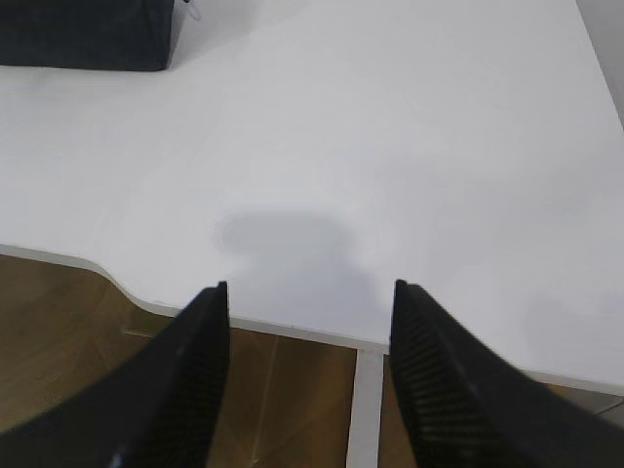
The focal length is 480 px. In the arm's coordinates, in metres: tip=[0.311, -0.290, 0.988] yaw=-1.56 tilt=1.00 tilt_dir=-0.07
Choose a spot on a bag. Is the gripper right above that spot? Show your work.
Bag: at (92, 34)
Going straight down, the gripper lands at: (260, 440)
Offset right in the image ~ -0.166 m
Offset up in the image ~ 0.332 m
Image right, in the arm's axes = (cos(yaw), sin(yaw)) = (cos(-1.56), sin(-1.56)) = (0.011, -1.000)
Image up, in the arm's axes = (-sin(yaw), cos(yaw)) = (1.000, 0.011)
Move = offset right * image right + offset up * image up = -0.166 * (0.011, -1.000) + 0.332 * (1.000, 0.011) = (0.330, 0.170) m
Goal = tip + move = (0.311, -0.290) + (0.330, 0.170) = (0.641, -0.120) m
Distance to move = sqrt(0.330**2 + 0.170**2) = 0.371 m
Lined up (within 0.02 m)? 0.371 >= 0.02, so no
